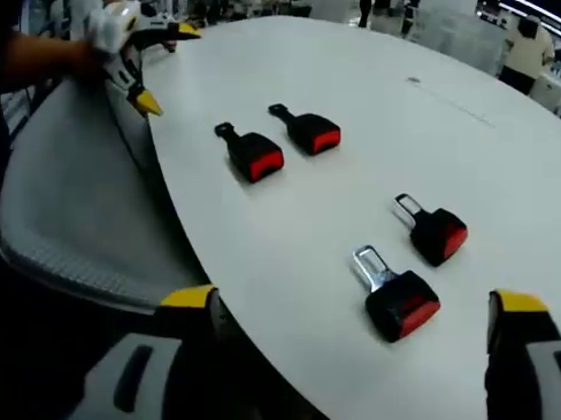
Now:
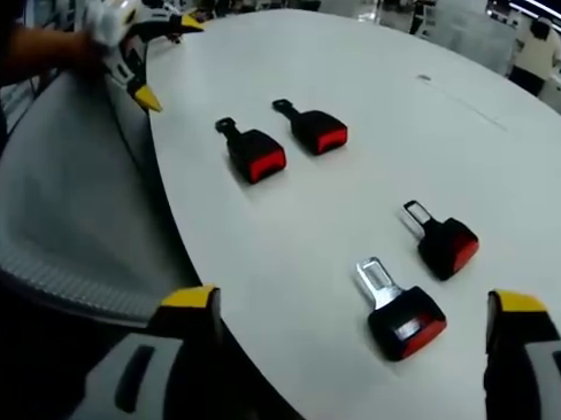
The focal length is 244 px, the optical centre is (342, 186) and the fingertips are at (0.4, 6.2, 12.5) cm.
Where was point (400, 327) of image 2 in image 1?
[395, 307]
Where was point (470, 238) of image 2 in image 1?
[459, 226]
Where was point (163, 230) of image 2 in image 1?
[168, 228]
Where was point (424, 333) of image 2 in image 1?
[419, 314]
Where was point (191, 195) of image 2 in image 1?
[193, 195]
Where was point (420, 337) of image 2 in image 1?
[415, 318]
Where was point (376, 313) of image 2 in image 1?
[372, 296]
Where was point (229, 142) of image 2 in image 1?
[229, 145]
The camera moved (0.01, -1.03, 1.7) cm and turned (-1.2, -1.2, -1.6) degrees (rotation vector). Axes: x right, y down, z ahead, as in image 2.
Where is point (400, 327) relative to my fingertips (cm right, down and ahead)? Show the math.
Same point in image 1: (395, 307)
Lens distortion: too large to triangulate
Estimated depth ~ 14.8 cm
Right of the camera ~ 4.1 cm
Down from the camera ~ 9.9 cm
Offset = (right, down, depth) - fingertips = (4.1, 9.9, 14.8) - (0.4, 6.2, 12.5) = (3.7, 3.7, 2.3) cm
Between the fingers? no
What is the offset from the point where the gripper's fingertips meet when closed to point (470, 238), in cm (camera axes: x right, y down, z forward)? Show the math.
Same point in image 1: (459, 226)
Lens distortion: too large to triangulate
Estimated depth ~ 20.1 cm
Right of the camera ~ 12.0 cm
Down from the camera ~ 4.8 cm
Offset = (right, down, depth) - fingertips = (12.0, 4.8, 20.1) - (0.4, 6.2, 12.5) = (11.6, -1.4, 7.6) cm
Between the fingers? no
